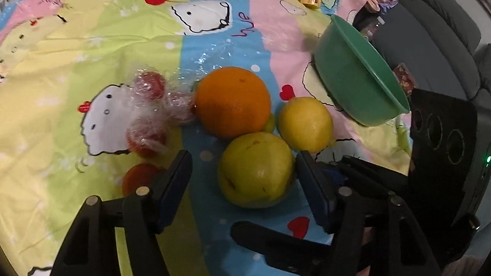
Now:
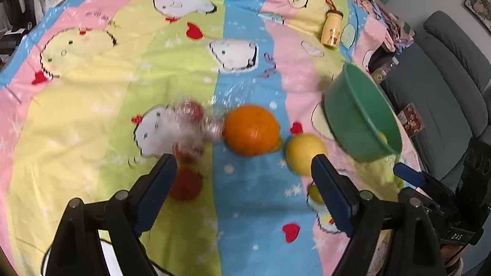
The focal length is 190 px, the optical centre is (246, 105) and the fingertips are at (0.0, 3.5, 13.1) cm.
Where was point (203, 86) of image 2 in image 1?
[166, 54]
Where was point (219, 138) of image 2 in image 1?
[190, 116]
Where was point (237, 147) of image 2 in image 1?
[214, 124]
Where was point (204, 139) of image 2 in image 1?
[167, 120]
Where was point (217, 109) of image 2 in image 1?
[184, 78]
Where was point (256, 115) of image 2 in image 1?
[239, 78]
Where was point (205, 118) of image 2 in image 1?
[167, 91]
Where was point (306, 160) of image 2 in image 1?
[305, 129]
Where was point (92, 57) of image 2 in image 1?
[36, 43]
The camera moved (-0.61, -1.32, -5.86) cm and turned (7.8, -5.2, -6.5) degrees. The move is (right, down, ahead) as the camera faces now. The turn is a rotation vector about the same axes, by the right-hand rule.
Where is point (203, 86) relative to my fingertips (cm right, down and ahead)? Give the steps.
In image 1: (166, 54)
Lens distortion: too large to triangulate
Depth by eye ≈ 26.7 cm
Right of the camera = (x - centre x) × depth / focal length = (203 - 246) × 26.7 / 190 = -6.0 cm
Down from the camera = (y - centre y) × depth / focal length = (86 - 105) × 26.7 / 190 = -2.7 cm
From the fingertips = (right, down, depth) - fingertips = (-6.0, -2.7, 26.7) - (0.0, 3.5, 13.1) = (-6.0, -6.2, 13.6) cm
Between the fingers? no
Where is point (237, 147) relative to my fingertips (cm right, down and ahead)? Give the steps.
In image 1: (214, 124)
Lens distortion: small
With the camera's turn undone = (214, 124) rotated by (-7.8, 5.2, 6.5) degrees = (228, 147)
Disparity in x = 228 - 237 = -9 px, too small to triangulate
Depth by eye ≈ 20.1 cm
Right of the camera ≈ -1.0 cm
Down from the camera ≈ 4.6 cm
From the fingertips = (right, down, depth) - fingertips = (-1.0, 4.6, 20.1) - (0.0, 3.5, 13.1) = (-1.0, 1.1, 7.0) cm
Between the fingers? no
